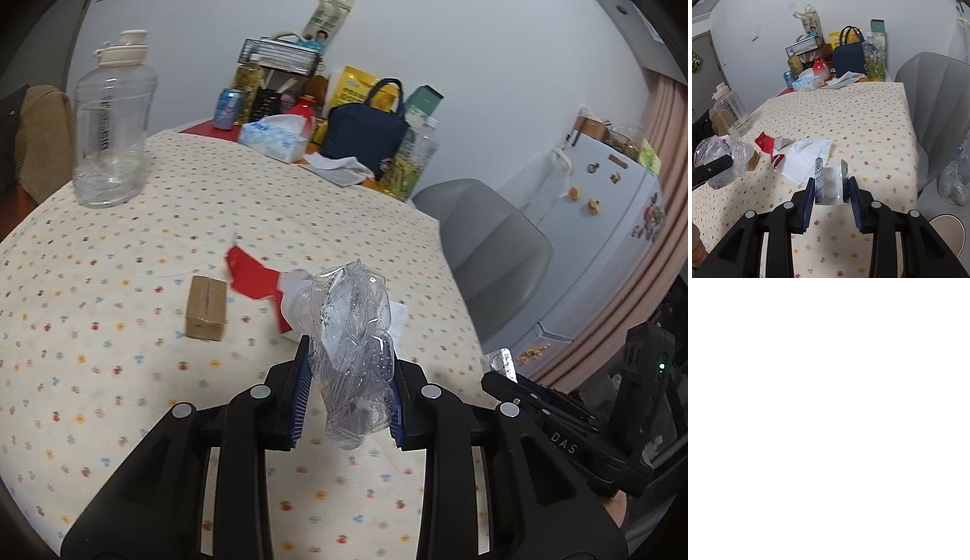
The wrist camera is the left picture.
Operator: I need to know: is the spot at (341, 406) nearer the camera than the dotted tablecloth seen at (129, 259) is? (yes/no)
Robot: yes
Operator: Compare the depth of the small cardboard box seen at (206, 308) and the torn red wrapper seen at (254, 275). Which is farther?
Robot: torn red wrapper
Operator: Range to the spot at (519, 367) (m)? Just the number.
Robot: 1.036
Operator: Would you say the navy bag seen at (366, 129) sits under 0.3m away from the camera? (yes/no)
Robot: no
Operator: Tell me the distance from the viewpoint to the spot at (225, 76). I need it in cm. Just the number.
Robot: 71.9
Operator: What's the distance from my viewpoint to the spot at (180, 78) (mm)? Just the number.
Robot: 685
